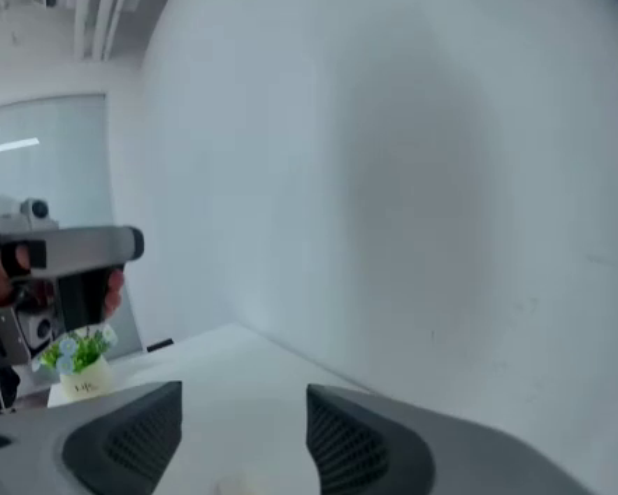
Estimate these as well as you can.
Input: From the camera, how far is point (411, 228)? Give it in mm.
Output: Somewhere near 328 mm.
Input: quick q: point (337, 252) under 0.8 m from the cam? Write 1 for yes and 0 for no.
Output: 1
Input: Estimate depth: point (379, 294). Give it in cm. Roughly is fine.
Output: 37 cm or so.
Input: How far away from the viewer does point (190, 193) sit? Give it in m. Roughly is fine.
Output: Around 0.75 m.
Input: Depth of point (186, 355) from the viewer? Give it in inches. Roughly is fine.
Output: The camera is 18 in from point (186, 355).
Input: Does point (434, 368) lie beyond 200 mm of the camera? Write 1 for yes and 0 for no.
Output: 1
